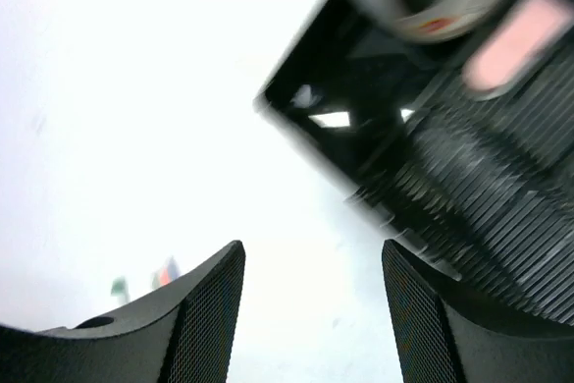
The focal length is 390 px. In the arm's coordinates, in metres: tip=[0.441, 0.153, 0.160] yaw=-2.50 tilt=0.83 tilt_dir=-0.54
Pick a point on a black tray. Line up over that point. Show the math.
Black tray: pixel (505, 206)
Spot straight below the gripper: (383, 198)
Error right in the picture ~ 0.076 m
Error up in the picture ~ -0.005 m
Picture right, in the arm's axes = (cos(yaw), sin(yaw)) = (cos(-2.50), sin(-2.50)) = (-0.801, -0.598)
Picture up, in the arm's axes = (-sin(yaw), cos(yaw)) = (0.598, -0.801)
Move = error right * picture right + error up * picture up = 0.076 * (-0.801, -0.598) + (-0.005) * (0.598, -0.801) = (-0.064, -0.041) m
New position = tip + move = (0.441, 0.153) + (-0.064, -0.041) = (0.377, 0.112) m
Distance to move = sqrt((-0.064)**2 + (-0.041)**2) = 0.076 m
Already lined up (within 0.02 m)? 0.076 >= 0.02, so no
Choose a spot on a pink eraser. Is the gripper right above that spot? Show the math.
Pink eraser: pixel (515, 34)
Spot straight below the gripper: (383, 198)
Error right in the picture ~ 0.074 m
Error up in the picture ~ 0.097 m
Picture right, in the arm's axes = (cos(yaw), sin(yaw)) = (cos(-2.50), sin(-2.50)) = (-0.801, -0.598)
Picture up, in the arm's axes = (-sin(yaw), cos(yaw)) = (0.598, -0.801)
Move = error right * picture right + error up * picture up = 0.074 * (-0.801, -0.598) + 0.097 * (0.598, -0.801) = (-0.001, -0.122) m
New position = tip + move = (0.441, 0.153) + (-0.001, -0.122) = (0.440, 0.031) m
Distance to move = sqrt((-0.001)**2 + (-0.122)**2) = 0.122 m
Lined up (within 0.02 m)? 0.122 >= 0.02, so no
